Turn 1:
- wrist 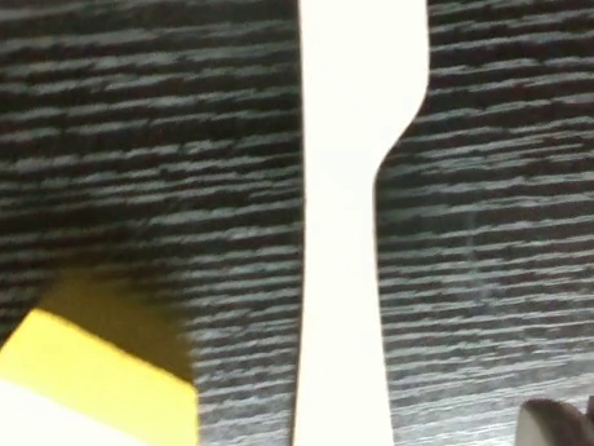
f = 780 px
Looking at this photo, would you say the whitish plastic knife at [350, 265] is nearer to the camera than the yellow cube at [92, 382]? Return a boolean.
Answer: False
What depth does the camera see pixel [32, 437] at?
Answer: Approximately 11.3 cm.
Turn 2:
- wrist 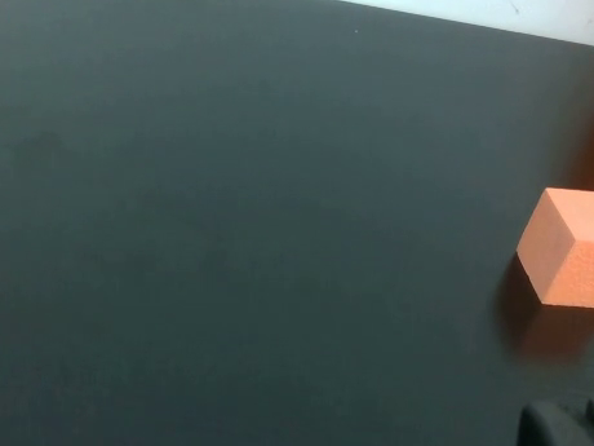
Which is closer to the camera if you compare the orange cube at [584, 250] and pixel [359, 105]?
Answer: The orange cube at [584, 250].
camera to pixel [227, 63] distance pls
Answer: Approximately 47.3 cm.
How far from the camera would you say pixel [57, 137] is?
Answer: Approximately 38.2 cm.
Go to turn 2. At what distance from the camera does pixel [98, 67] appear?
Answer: Approximately 44.4 cm.
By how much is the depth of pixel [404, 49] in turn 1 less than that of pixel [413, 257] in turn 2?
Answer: 20.5 cm.
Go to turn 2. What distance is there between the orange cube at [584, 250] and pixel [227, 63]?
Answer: Approximately 24.2 cm.
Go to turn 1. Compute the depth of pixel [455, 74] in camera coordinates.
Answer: Approximately 14.9 cm.
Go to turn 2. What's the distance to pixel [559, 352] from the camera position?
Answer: Approximately 31.6 cm.
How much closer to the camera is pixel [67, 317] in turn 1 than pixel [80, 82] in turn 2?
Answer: 28.3 cm.
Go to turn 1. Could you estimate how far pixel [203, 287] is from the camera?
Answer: Approximately 15.1 cm.
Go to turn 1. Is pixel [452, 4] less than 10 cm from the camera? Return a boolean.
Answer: False
